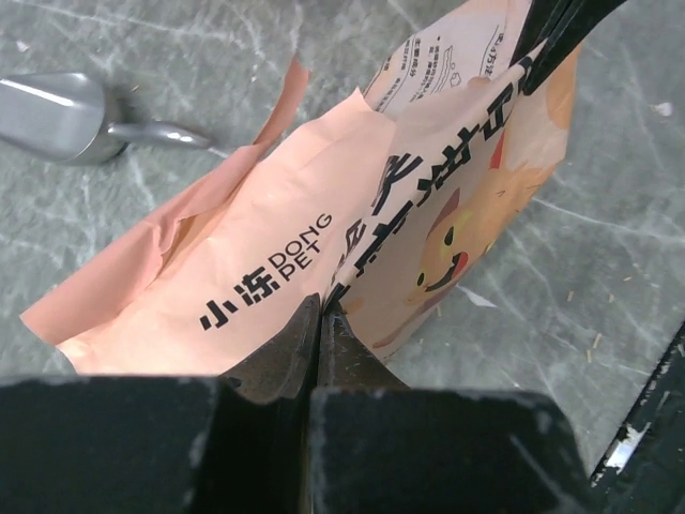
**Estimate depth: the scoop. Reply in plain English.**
Depth: 38 centimetres.

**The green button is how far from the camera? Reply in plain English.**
There isn't a green button in this view.

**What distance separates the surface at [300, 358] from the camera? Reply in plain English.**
9 centimetres, roughly.

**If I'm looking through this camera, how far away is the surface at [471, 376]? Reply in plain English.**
Looks like 29 centimetres.

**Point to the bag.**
[322, 225]

